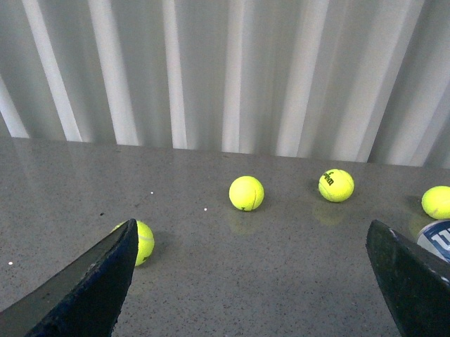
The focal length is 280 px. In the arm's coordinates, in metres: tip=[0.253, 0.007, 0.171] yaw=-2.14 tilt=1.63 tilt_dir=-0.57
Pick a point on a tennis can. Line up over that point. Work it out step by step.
Tennis can: pixel (437, 238)
Going straight down, the gripper lands: below the picture
Offset right in the picture ≈ 0.290 m
Offset up in the picture ≈ 0.216 m
Picture right, in the arm's axes = (cos(yaw), sin(yaw)) = (cos(-2.14), sin(-2.14)) = (-0.539, -0.842)
Picture up, in the arm's axes = (-sin(yaw), cos(yaw)) = (0.842, -0.539)
Move = offset right * picture right + offset up * picture up = 0.290 * (-0.539, -0.842) + 0.216 * (0.842, -0.539) = (0.026, -0.361) m
Goal = tip + move = (0.253, 0.007) + (0.026, -0.361) = (0.279, -0.354) m
Distance to move = sqrt(0.026^2 + (-0.361)^2) = 0.362 m
Already lined up (within 0.02 m)? 0.362 >= 0.02, so no
